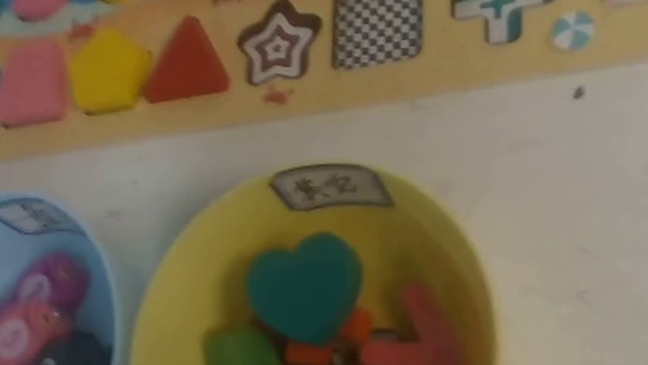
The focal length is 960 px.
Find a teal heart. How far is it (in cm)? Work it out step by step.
Pixel: (306, 289)
Opposite edges: (279, 332), (328, 234)
Size in the image = sqrt((328 - 279)^2 + (332 - 234)^2) = 110 px
Actual size: about 3.7 cm
Distance = focal length * actual size / size in the image = 960 * 3.7 / 110 = 32.3 cm
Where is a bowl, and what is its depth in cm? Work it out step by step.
Pixel: (405, 239)
Opposite edges: (131, 361), (495, 361)
Size in the image = 495 - 131 = 364 px
Actual size: about 12.1 cm
Distance = focal length * actual size / size in the image = 960 * 12.1 / 364 = 31.9 cm
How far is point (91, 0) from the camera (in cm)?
43.4
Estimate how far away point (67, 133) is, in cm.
42.0
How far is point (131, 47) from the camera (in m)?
0.406
